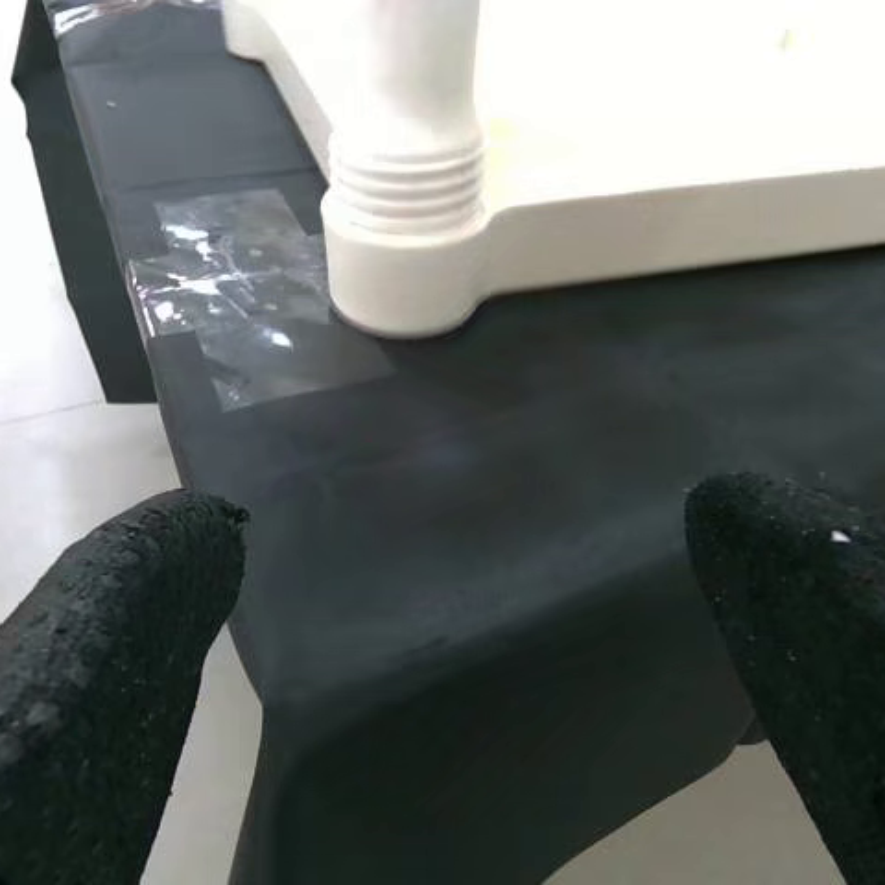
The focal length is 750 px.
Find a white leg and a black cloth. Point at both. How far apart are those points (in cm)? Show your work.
White leg: pixel (404, 207), depth: about 21.3 cm
Black cloth: pixel (858, 644), depth: about 6.7 cm
Difference across the image: about 9.5 cm
Depth difference = 21.3 - 6.7 = 14.6 cm
Distance = sqrt(difference across the image^2 + depth difference^2) = sqrt(9.5^2 + 14.6^2) = 17.4 cm
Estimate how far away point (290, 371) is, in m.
0.219
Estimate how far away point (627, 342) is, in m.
0.235
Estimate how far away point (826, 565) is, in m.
0.072
